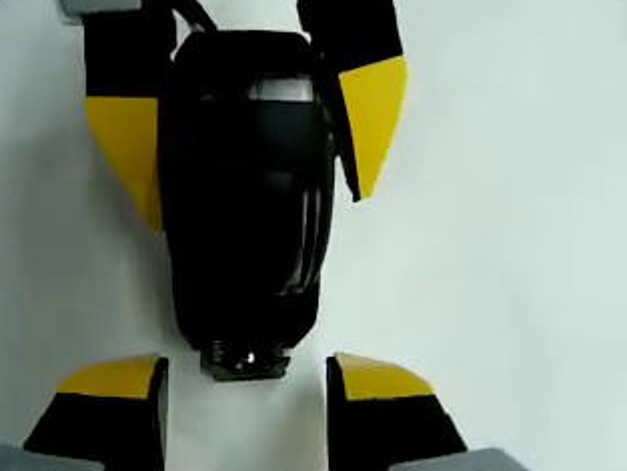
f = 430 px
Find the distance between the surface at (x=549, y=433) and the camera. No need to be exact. 15 cm.
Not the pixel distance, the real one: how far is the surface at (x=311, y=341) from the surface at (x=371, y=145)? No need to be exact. 7 cm.
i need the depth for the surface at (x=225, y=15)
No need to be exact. 25 cm.
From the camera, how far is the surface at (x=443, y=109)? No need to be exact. 23 cm.
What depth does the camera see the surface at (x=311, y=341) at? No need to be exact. 15 cm.
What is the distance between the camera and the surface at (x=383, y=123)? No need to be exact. 12 cm.
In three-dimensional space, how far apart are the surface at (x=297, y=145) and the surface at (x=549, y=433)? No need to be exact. 16 cm.
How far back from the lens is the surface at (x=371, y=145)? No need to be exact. 13 cm.
